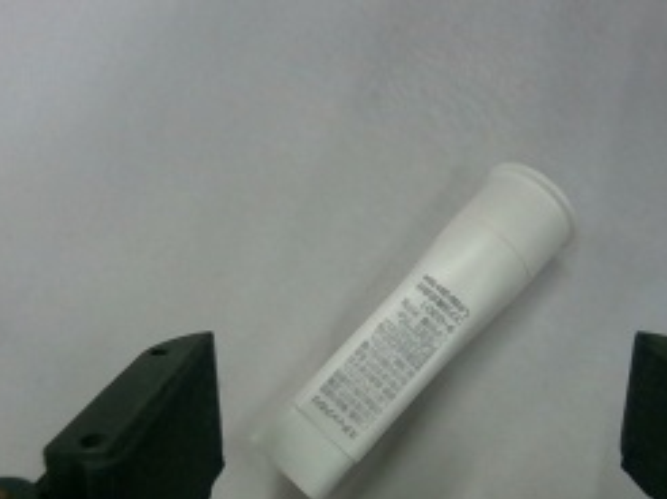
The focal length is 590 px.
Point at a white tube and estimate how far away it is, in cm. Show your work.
Pixel: (424, 326)
Endpoints: (279, 471), (552, 183)
Apparent span = √((552 - 279)² + (471 - 183)²) = 397 px
Actual span ≈ 9.3 cm
Depth = focal length · actual span / apparent span = 590 · 9.3 / 397 = 13.8 cm
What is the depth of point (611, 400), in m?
0.151
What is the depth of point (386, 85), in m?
0.182
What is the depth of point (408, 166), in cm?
17.3
